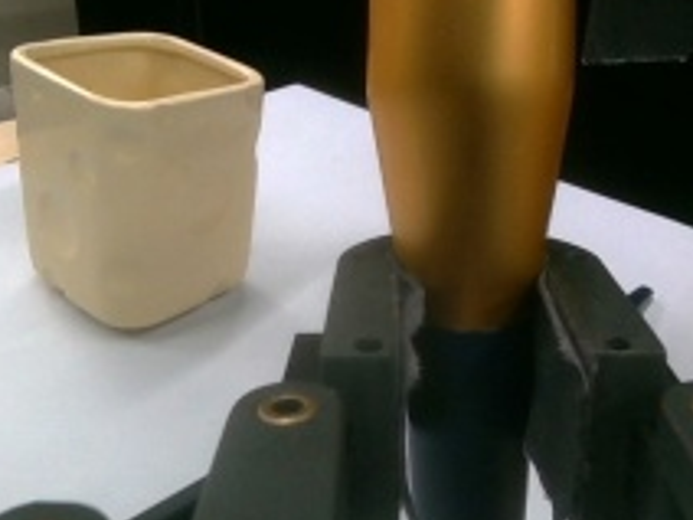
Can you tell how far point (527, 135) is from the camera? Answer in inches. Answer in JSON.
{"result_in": 2.9}
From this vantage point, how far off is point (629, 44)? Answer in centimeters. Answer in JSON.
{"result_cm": 19.5}
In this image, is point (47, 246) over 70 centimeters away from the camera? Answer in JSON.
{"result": false}
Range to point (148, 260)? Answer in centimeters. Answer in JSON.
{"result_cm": 29.9}
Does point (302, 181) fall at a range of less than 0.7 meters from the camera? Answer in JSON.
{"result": true}
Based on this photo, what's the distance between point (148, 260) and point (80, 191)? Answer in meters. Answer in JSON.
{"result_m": 0.038}
